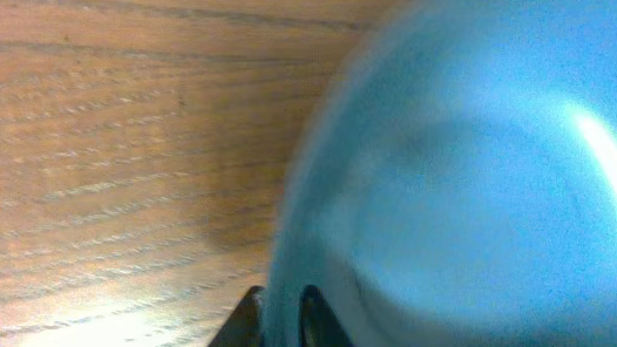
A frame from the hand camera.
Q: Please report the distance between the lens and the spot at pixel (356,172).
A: 5.3 inches.
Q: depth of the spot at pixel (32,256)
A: 4.8 inches.
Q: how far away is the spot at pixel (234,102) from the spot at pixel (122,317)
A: 3.4 inches.
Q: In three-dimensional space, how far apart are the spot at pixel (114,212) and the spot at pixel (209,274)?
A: 1.6 inches.
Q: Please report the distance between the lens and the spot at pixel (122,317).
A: 5.0 inches.
